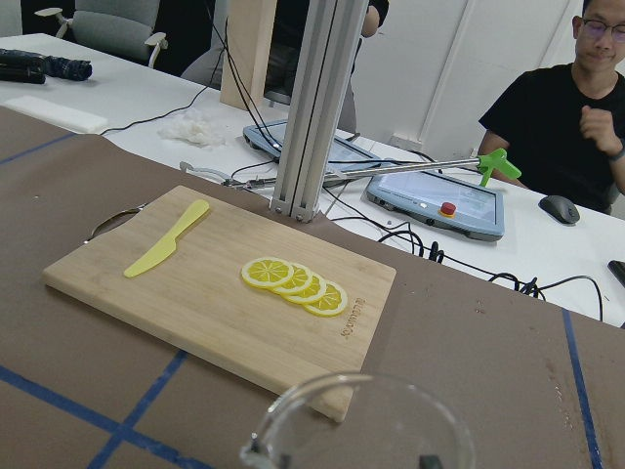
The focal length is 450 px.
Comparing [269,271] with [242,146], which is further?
[242,146]

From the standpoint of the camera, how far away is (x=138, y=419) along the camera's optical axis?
0.37 meters

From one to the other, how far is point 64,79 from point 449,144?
6.241ft

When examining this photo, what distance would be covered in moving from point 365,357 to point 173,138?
77.6 centimetres

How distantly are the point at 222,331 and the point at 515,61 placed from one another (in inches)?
88.51

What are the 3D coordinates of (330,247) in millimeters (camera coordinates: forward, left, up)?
(595, -22, -19)

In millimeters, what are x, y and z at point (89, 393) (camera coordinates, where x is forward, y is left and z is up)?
(377, 188, -134)

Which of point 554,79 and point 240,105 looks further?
point 554,79

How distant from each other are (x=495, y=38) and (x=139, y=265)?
7.250 feet

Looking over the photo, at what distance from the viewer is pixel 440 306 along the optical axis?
0.57 metres

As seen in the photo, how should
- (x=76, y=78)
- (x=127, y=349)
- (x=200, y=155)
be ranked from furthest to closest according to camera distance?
(x=76, y=78) > (x=200, y=155) > (x=127, y=349)

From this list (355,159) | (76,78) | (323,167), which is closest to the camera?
(323,167)

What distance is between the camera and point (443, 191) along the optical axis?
1040 millimetres

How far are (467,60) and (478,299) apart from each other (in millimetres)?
1984

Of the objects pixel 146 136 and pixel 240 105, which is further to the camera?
pixel 240 105

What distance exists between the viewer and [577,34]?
1352 mm

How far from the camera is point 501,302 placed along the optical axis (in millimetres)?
604

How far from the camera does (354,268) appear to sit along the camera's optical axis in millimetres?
569

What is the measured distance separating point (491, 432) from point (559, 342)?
19.5cm

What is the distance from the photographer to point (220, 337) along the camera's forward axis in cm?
43.3

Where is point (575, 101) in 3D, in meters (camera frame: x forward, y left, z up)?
(1.415, -0.823, 0.414)

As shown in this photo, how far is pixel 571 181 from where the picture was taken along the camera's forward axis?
147.2 cm

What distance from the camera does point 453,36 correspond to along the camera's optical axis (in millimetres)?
2220
